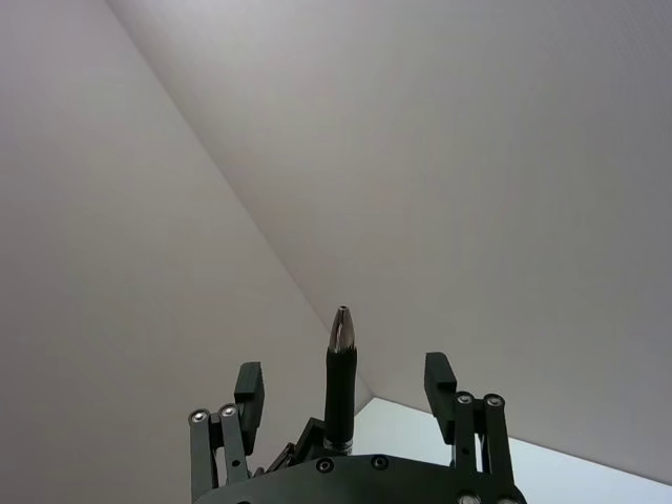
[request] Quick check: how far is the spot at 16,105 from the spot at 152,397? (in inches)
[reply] 19.0
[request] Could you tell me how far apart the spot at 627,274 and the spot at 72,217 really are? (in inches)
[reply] 27.4
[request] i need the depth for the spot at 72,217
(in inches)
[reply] 24.6
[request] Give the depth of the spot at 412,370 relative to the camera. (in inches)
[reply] 26.5
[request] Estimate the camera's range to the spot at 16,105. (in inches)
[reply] 23.6
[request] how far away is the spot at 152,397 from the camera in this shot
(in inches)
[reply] 25.9
